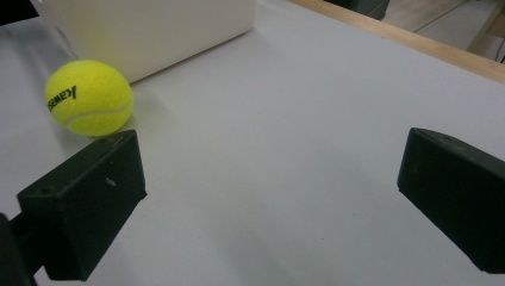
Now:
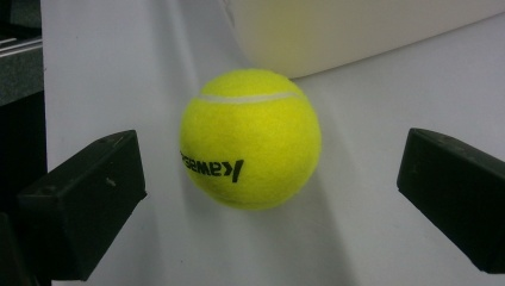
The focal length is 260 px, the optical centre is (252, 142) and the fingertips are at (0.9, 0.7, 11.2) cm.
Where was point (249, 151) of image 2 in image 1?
[78, 80]
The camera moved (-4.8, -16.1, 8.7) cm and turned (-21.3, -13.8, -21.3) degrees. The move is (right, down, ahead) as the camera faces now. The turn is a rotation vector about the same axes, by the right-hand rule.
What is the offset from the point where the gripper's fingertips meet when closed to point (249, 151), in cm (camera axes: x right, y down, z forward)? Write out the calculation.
Match in image 1: (78, 80)
Lens distortion: small
Without the rotation = (78, 80) rotated by (21.3, 13.8, 21.3) degrees = (185, -79)
Parallax in y = -79 - 151 = -230 px
Pixels from centre = -79 - 142 = -221 px
Depth = (focal length × move down - pixels from centre × move ahead) / parallax = (260 × (-16.1) - (-221) × 8.7) / (-230) = (-4186 - (-1922.7)) / (-230) = -2263.3 / (-230) = 9.8 cm
Right of the camera = (x - centre x) × depth / focal length = (249 - 252) × 9.8 / 260 = -0.1 cm
Down from the camera = (y - centre y) × depth / focal length = (151 - 142) × 9.8 / 260 = 0.3 cm
From the fingertips = (right, down, depth) - fingertips = (-0.1, 0.3, 9.8) - (0.9, 0.7, 11.2) = (-1.0, -0.4, -1.4) cm
Between the fingers? yes
